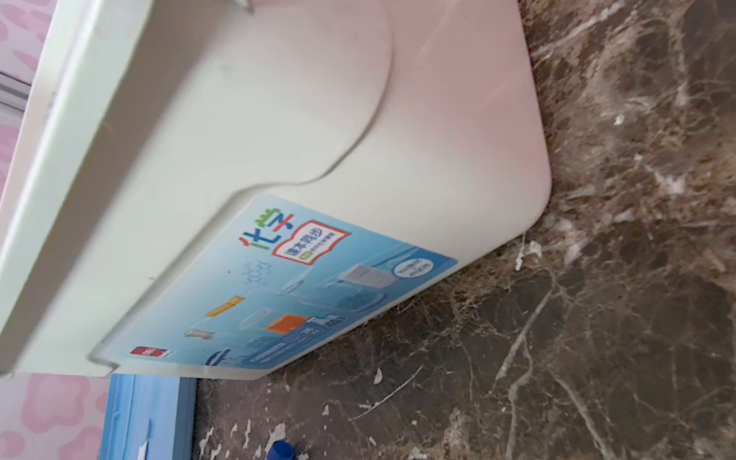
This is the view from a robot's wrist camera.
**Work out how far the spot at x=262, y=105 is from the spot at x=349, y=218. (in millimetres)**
It comes to 60 millimetres.

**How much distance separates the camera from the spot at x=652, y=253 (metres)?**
It's about 0.176 metres away.

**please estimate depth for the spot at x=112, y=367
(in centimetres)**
The depth is 31.2 centimetres.

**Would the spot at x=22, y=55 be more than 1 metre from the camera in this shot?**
no

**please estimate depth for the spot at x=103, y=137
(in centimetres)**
Estimated at 14.1 centimetres.

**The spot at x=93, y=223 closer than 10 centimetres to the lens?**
no

